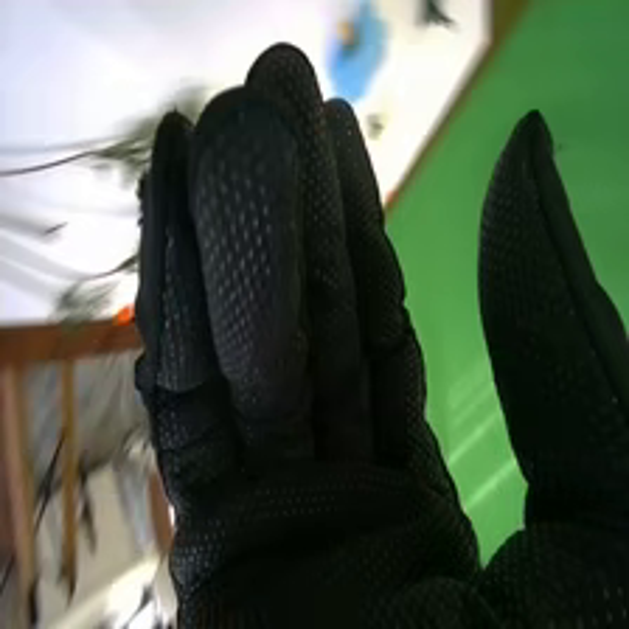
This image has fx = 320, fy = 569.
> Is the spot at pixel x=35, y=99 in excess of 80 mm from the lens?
Yes
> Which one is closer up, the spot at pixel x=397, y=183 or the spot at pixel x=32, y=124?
The spot at pixel x=32, y=124 is closer to the camera.
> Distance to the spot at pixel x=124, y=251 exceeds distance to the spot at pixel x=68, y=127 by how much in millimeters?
Something like 54 mm.
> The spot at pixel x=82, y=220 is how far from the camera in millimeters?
I'd say 178 mm.
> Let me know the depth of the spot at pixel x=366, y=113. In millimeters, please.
300 mm or so.
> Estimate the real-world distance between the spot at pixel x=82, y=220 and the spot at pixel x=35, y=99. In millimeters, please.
Close to 46 mm.
